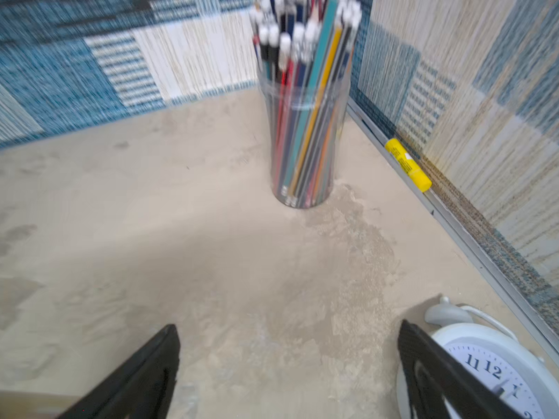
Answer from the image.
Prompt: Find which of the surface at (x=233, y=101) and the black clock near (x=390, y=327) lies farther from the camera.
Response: I don't see any black clock in this image.

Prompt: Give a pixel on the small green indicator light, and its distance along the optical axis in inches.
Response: This photo doesn't show any small green indicator light.

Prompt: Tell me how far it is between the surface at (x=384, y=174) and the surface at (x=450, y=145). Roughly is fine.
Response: I get 3 inches.

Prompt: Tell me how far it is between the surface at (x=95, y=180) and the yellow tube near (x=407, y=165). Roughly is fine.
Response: I get 18 inches.

